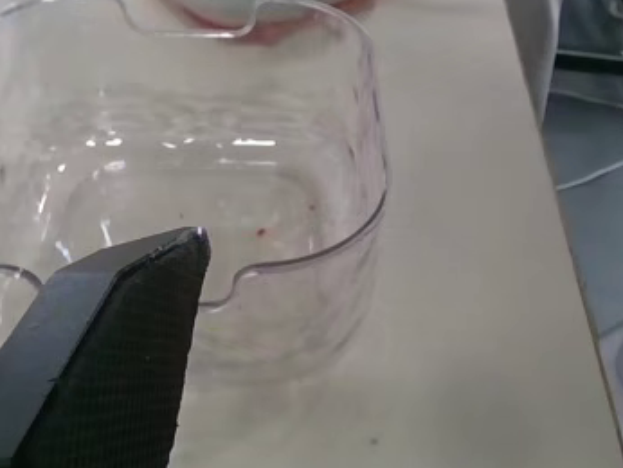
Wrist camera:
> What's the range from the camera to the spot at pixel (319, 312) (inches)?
around 10.6in
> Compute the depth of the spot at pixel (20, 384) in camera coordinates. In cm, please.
around 6.5cm
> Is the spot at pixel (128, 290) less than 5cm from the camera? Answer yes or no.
no
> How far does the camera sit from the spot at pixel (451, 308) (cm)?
around 27.9cm
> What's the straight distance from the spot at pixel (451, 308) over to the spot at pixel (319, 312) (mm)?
around 53mm
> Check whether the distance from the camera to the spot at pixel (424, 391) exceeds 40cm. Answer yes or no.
no
